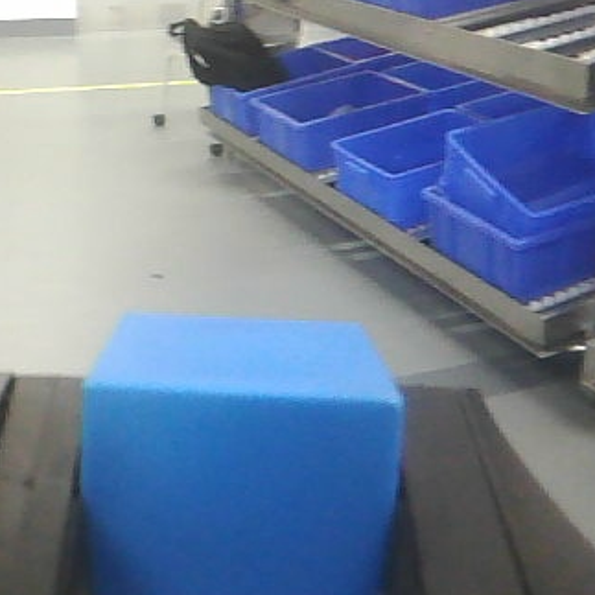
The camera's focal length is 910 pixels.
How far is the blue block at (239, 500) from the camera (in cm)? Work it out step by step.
Real span ≈ 3.2 cm
Edges: (83, 493), (392, 508)
Apparent span = √((392 − 83)² + (508 − 493)²) = 309 px
Distance = focal length × real span / apparent span = 910 × 3.2 / 309 = 9.4 cm
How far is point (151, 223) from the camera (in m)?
2.841
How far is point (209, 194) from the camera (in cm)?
308.8
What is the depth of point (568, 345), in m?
1.897
